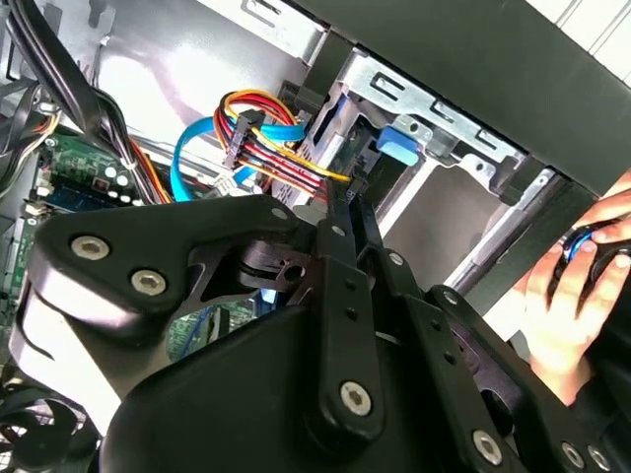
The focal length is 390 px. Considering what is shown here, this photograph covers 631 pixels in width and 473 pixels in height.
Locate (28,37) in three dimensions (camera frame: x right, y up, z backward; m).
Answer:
(-0.109, 0.075, -0.147)

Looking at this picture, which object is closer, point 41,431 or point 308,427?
point 308,427

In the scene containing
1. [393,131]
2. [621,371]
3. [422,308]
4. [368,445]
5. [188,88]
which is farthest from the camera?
[621,371]

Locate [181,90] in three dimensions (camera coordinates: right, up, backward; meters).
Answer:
(-0.096, 0.105, -0.282)

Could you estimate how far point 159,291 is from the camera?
2.72 inches

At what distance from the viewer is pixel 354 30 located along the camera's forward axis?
0.389 ft

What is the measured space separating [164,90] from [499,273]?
0.251 m

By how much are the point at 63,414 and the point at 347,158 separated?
0.340 metres

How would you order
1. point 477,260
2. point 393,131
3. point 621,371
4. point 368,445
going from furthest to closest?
point 621,371 > point 477,260 > point 393,131 > point 368,445

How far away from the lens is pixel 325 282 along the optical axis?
8.9 cm

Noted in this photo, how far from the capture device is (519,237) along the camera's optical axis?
0.167 meters

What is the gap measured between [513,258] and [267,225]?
0.401 feet

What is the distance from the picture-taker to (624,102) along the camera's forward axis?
0.456ft

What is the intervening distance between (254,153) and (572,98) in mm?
117

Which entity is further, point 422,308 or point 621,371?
point 621,371

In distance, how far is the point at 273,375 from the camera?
0.228 ft

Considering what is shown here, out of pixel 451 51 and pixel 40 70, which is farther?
pixel 40 70

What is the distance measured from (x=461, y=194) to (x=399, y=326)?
0.153 m

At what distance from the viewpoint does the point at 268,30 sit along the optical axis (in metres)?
0.118

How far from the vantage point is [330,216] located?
0.423 feet

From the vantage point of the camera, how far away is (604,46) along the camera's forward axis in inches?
11.82

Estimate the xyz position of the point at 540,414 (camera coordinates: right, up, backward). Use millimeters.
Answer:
(50, -40, -86)

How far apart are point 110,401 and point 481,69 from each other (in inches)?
5.39
